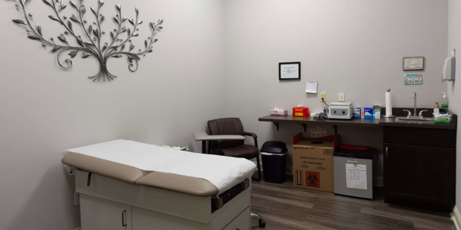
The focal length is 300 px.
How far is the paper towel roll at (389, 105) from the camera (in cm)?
327.5
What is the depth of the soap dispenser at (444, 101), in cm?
303.5
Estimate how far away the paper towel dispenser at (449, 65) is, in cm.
266.6
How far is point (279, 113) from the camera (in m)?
3.90
